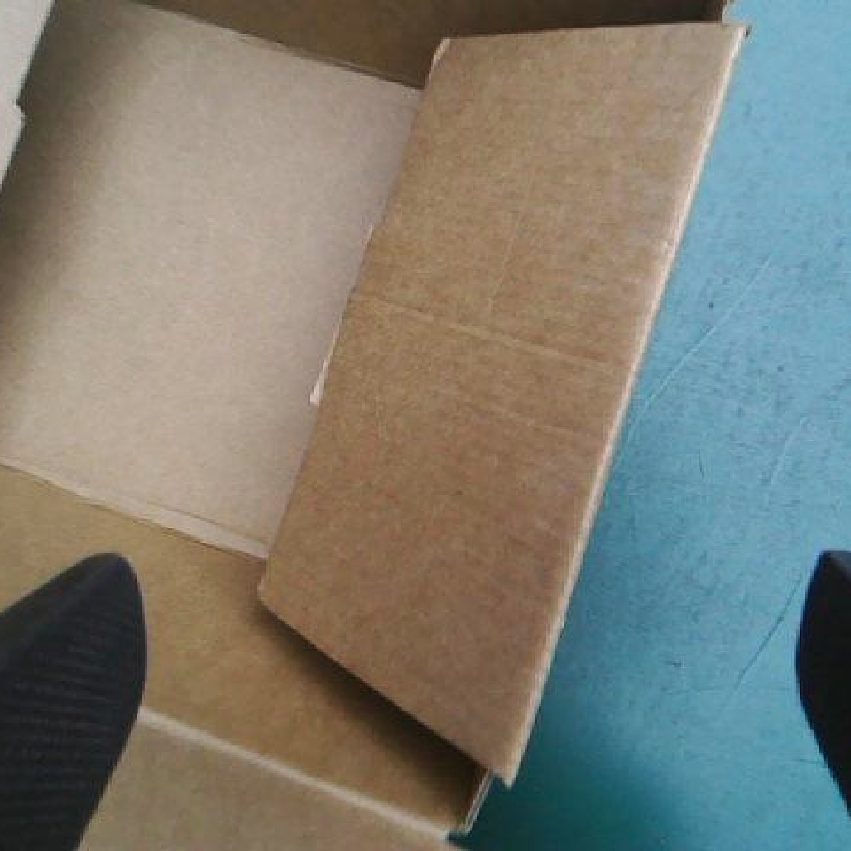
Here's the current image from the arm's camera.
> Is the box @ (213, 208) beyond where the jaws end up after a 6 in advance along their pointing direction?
Yes.
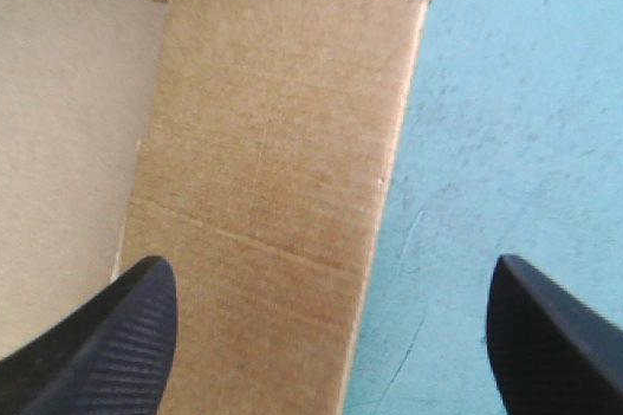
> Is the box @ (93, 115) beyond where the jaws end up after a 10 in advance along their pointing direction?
No.
